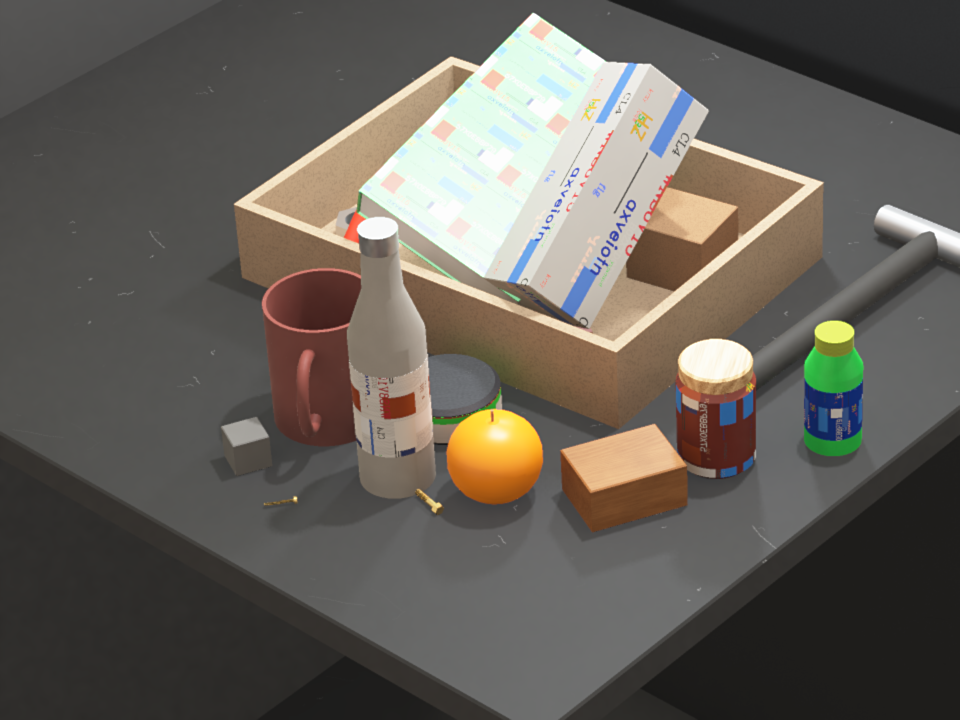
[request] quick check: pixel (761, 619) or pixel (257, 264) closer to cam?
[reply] Pixel (257, 264)
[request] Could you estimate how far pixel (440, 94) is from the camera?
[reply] 2.89 metres
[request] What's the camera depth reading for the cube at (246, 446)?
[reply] 2.51 metres
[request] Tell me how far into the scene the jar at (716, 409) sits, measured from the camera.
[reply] 2.44 metres
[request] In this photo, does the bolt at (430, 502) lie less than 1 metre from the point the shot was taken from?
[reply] No
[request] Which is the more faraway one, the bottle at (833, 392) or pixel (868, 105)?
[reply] Pixel (868, 105)
